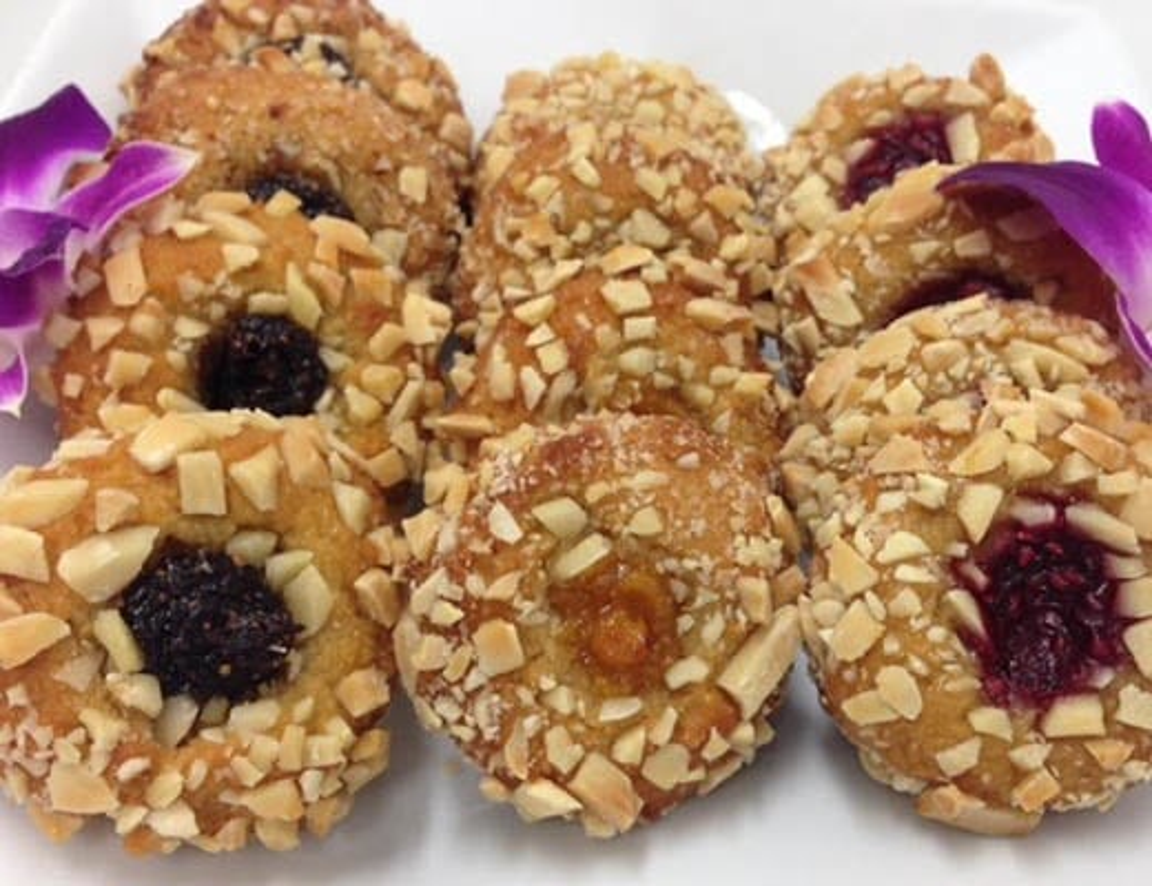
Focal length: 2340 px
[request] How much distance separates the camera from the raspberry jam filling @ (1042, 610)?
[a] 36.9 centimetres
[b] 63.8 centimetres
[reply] [a] 36.9 centimetres
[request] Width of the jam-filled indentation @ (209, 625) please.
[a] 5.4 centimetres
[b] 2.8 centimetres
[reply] [b] 2.8 centimetres
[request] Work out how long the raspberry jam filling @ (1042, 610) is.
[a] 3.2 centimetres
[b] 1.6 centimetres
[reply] [a] 3.2 centimetres
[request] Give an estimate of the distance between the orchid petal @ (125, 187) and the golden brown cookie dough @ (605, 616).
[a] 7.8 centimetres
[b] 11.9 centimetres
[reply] [b] 11.9 centimetres
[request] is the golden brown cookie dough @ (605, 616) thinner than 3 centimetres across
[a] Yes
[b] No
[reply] [b] No
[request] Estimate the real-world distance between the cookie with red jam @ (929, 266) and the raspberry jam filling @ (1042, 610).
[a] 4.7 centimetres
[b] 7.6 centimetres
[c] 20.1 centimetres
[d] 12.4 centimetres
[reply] [b] 7.6 centimetres
